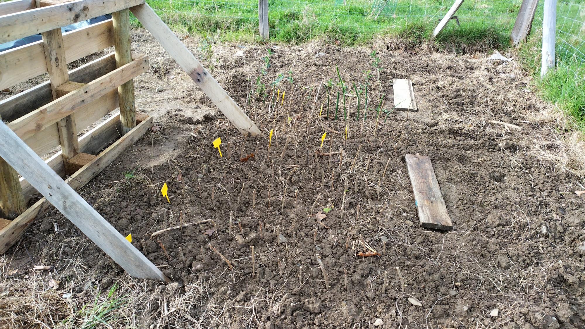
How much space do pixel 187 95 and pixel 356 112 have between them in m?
1.99

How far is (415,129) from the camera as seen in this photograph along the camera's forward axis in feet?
12.9

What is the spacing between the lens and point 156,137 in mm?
3568

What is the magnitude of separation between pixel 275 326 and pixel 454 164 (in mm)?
2284

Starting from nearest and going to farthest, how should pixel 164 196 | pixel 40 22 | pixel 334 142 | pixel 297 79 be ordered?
pixel 40 22 < pixel 164 196 < pixel 334 142 < pixel 297 79

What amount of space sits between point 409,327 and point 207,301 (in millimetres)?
1119

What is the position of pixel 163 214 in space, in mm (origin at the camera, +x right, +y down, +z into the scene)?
(-917, 356, 2693)

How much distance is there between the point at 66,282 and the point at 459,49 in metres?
6.09

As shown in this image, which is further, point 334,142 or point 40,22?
point 334,142

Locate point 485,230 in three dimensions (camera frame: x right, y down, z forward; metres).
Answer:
(1.40, 0.48, 2.75)

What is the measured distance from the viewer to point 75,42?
2.79m

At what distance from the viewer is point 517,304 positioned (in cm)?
219

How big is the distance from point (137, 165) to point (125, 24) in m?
1.16

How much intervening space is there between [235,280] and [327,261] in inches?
22.8

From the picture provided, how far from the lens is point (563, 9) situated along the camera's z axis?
5.77 metres

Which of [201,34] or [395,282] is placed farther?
[201,34]

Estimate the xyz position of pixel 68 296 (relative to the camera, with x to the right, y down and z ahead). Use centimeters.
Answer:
(-126, 74, 214)

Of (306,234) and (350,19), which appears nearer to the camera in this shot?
(306,234)

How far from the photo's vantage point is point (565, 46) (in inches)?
211

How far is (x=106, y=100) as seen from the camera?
329cm

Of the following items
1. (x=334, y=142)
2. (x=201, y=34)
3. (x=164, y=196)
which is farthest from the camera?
(x=201, y=34)

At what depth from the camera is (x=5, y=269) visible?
228 cm

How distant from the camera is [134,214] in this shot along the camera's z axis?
8.77 ft
